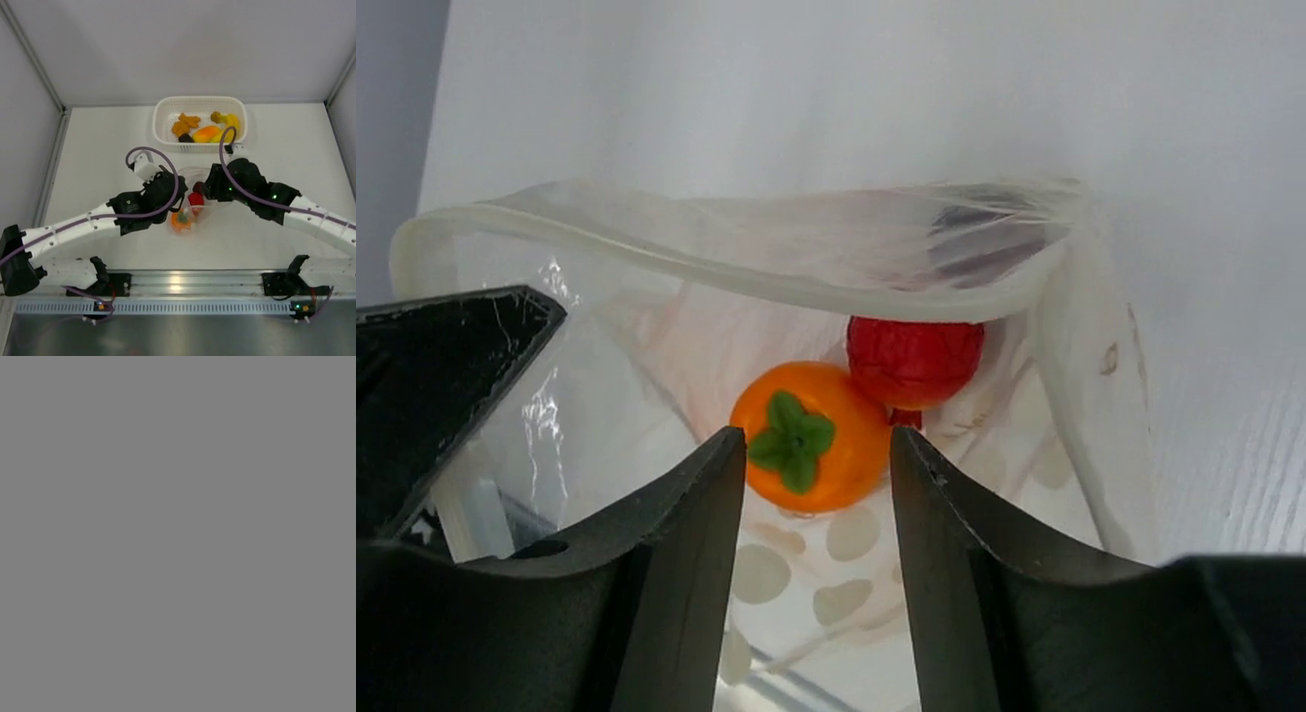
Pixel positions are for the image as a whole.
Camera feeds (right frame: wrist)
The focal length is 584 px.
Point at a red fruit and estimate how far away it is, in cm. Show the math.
Location: (913, 361)
Endpoints: (849, 371), (971, 377)
Size in the image = sqrt((971 - 849)**2 + (377 - 371)**2) = 122 px
Actual size ~ 5.9 cm
Depth = focal length * actual size / size in the image = 584 * 5.9 / 122 = 28.2 cm
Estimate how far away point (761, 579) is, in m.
0.367
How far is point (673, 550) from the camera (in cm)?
7.8
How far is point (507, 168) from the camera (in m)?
0.489
